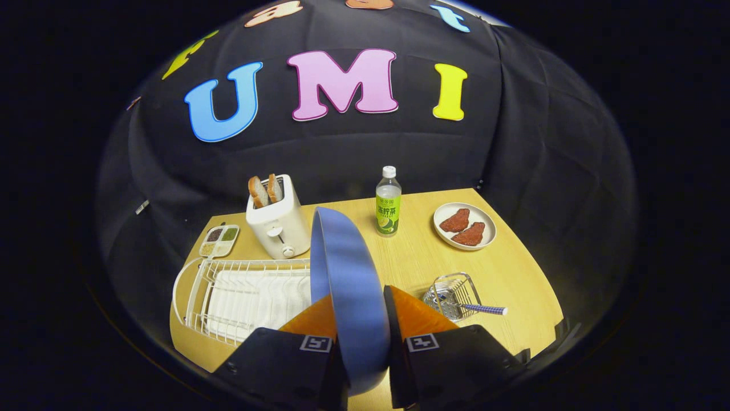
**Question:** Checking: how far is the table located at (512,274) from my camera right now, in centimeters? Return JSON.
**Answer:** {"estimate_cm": 36.2}

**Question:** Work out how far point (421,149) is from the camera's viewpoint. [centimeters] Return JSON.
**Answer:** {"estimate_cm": 66.1}

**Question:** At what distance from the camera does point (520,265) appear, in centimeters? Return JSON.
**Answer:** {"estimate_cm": 37.8}

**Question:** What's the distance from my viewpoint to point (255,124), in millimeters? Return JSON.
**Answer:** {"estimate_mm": 449}

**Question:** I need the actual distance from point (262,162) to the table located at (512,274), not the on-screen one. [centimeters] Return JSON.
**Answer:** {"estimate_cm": 86.4}

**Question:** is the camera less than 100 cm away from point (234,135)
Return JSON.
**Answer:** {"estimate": true}

